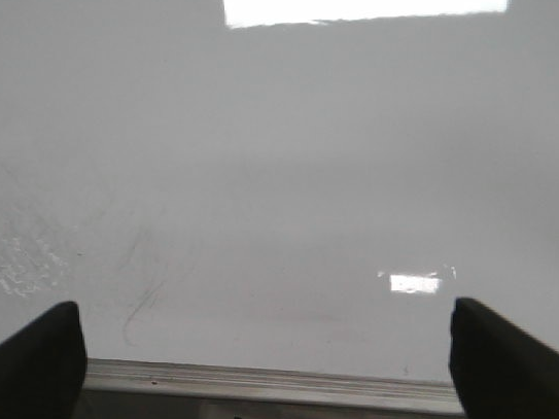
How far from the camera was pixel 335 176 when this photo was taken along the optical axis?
32.9 centimetres

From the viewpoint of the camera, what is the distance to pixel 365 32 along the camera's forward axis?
328mm

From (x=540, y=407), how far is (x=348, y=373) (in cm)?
24.5

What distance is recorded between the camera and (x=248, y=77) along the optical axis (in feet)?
1.103

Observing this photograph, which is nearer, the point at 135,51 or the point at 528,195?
the point at 528,195

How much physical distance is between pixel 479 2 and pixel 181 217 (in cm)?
23.6

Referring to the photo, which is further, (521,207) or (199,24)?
(199,24)

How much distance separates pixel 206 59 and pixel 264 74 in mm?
41

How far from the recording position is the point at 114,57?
1.136ft

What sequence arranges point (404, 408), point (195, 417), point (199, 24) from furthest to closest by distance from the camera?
point (195, 417), point (199, 24), point (404, 408)

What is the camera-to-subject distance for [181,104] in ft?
1.117

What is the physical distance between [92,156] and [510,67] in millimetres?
280

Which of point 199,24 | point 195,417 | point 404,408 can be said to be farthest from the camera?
point 195,417

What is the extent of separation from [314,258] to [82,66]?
20.8cm

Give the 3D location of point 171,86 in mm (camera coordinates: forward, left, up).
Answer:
(342, 74, 84)

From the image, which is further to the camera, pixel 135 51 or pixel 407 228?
pixel 135 51

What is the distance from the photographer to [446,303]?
31.8 cm

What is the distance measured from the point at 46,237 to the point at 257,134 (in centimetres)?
16.3

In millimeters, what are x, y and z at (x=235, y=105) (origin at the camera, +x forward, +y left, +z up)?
(337, 30, 70)

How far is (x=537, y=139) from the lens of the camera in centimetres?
31.5

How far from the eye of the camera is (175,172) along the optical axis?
0.340 metres

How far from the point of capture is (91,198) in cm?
34.6

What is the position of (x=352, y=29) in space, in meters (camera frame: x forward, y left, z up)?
(0.329, -0.048, 0.118)
